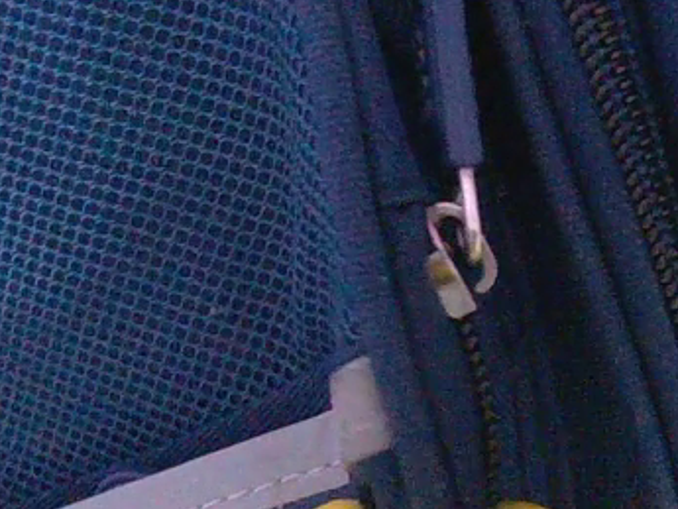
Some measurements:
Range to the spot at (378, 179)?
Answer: It's roughly 3.3 in from the lens.
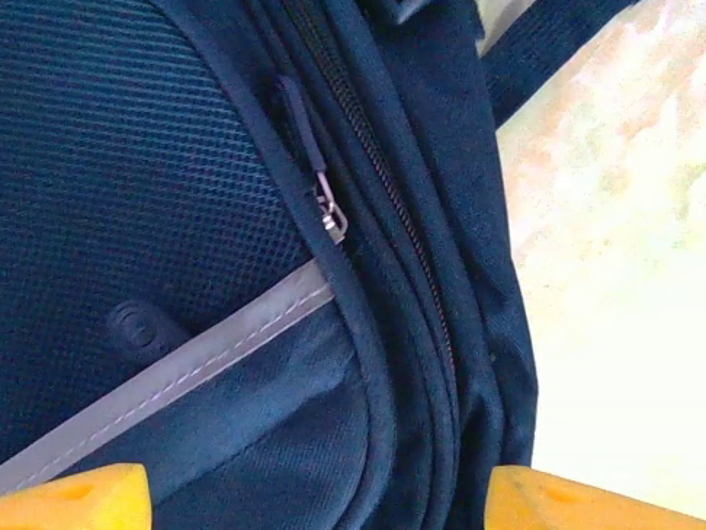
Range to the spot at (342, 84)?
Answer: It's roughly 5.7 in from the lens.
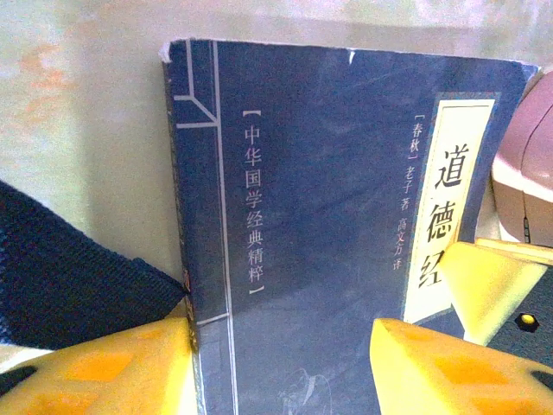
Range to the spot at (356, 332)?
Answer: It's roughly 4.9 in from the lens.
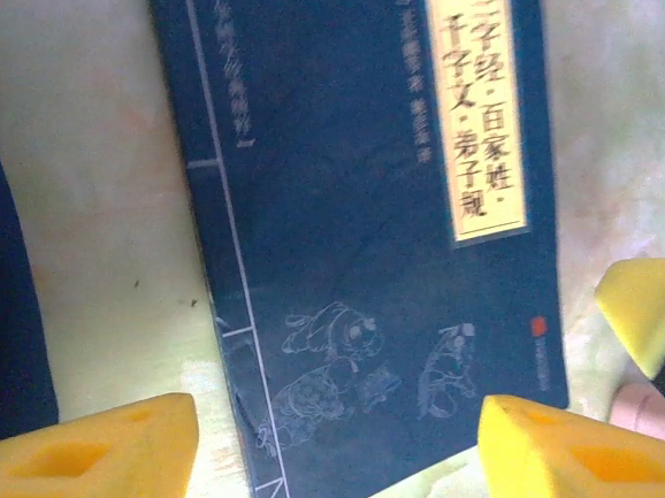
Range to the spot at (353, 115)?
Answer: It's roughly 5.6 in from the lens.
